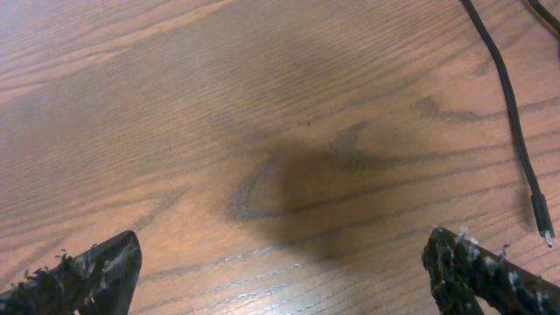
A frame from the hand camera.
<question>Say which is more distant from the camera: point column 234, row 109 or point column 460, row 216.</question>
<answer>point column 234, row 109</answer>
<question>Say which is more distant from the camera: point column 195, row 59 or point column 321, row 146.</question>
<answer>point column 195, row 59</answer>
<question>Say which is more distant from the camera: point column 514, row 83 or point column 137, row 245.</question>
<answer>point column 514, row 83</answer>
